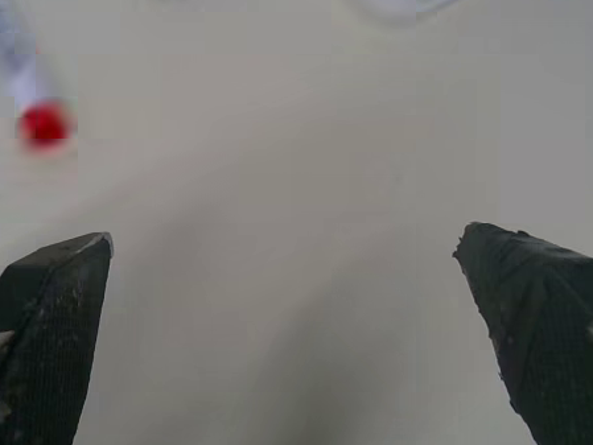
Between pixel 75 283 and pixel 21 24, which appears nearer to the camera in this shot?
pixel 75 283

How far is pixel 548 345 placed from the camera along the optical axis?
79mm

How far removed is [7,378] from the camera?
58 millimetres

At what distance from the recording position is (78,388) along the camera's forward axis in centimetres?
7.9

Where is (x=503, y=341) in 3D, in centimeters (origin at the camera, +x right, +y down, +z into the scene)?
(3.4, 2.0, 9.1)

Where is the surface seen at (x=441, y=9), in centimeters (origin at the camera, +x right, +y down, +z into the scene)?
(6.2, -9.2, 22.7)

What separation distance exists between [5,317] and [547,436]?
78 mm

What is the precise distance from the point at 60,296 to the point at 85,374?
16 mm

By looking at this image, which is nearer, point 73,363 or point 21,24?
point 73,363

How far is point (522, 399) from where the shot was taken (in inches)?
3.39

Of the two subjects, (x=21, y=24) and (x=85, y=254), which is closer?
(x=85, y=254)

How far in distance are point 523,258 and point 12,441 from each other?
0.077 metres

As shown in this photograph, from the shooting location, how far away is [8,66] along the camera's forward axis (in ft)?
0.554

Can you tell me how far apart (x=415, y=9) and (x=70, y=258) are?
193mm

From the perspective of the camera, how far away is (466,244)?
10.5 cm

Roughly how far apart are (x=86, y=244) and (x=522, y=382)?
7.5cm

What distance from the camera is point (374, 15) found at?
0.216m

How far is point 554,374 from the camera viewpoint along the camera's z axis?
7.8cm

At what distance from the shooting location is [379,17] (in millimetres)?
216

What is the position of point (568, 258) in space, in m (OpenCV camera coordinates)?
(0.041, 0.005, 0.082)
